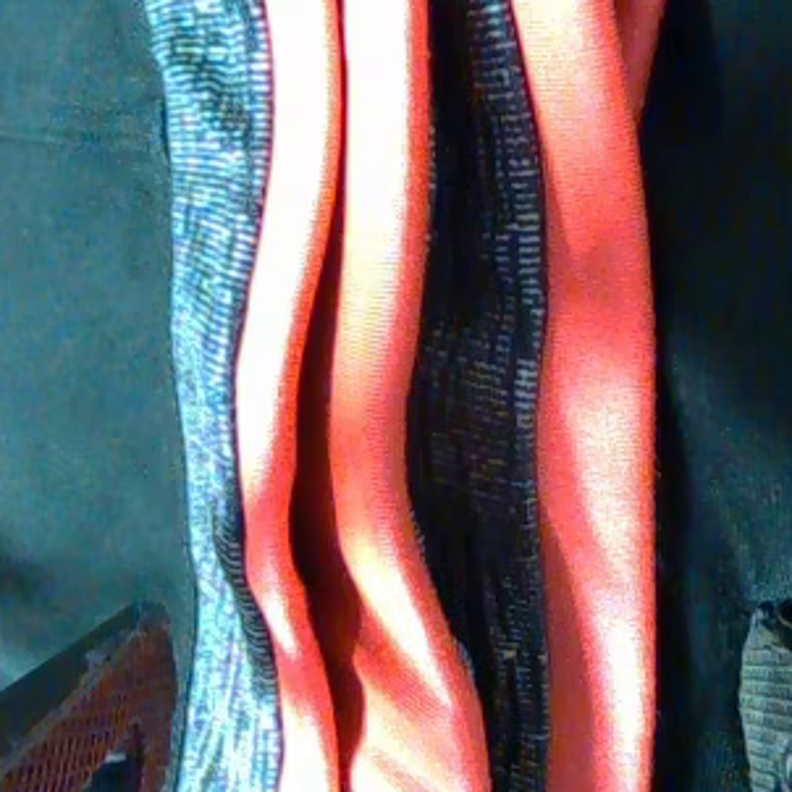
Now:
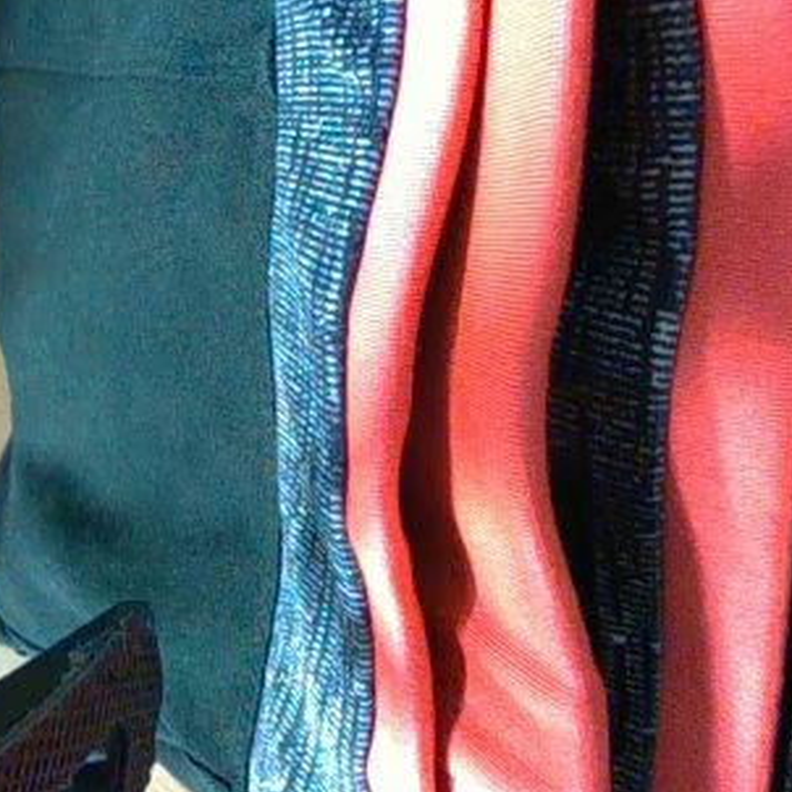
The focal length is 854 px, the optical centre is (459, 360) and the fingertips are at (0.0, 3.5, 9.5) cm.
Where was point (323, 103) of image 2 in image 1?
[209, 176]
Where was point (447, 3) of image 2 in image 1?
[313, 93]
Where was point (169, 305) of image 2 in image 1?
[79, 360]
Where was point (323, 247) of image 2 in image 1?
[211, 313]
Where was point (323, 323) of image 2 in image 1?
[214, 384]
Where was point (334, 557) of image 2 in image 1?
[238, 599]
